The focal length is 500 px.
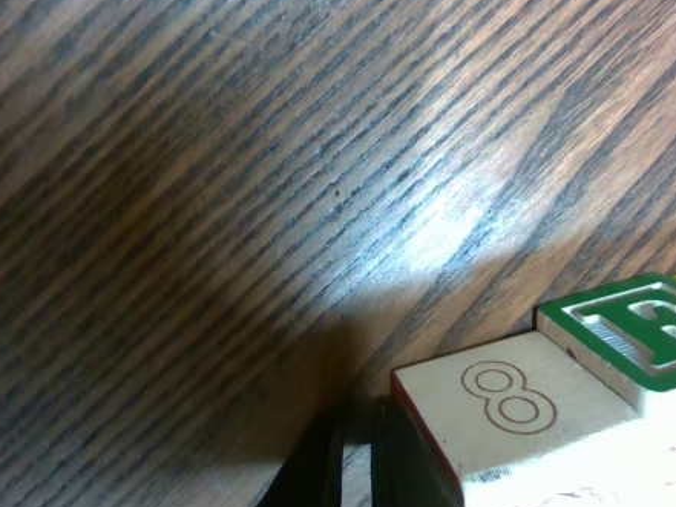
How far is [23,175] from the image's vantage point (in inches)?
2.66

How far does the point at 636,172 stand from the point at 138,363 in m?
0.10

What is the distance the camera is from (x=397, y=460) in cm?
7.0

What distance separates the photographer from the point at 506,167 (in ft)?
0.28

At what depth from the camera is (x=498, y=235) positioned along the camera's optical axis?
89 mm

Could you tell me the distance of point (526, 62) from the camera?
0.08 metres

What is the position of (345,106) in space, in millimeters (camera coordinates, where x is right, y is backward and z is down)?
(1, -75, -22)

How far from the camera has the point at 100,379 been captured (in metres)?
0.08

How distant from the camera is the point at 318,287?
0.276 ft

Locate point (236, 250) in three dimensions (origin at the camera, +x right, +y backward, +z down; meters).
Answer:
(-0.016, -0.079, 0.000)

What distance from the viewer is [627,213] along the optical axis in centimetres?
9.5

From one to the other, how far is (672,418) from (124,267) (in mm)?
85

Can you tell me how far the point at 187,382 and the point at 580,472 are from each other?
63mm

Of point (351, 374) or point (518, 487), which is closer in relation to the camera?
point (518, 487)

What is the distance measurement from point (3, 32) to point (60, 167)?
17mm

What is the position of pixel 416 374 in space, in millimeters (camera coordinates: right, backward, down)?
(14, -91, 22)

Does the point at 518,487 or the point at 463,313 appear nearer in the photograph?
the point at 518,487

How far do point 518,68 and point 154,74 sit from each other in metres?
0.06

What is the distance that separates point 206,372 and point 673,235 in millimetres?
95

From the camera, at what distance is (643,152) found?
9.1 cm
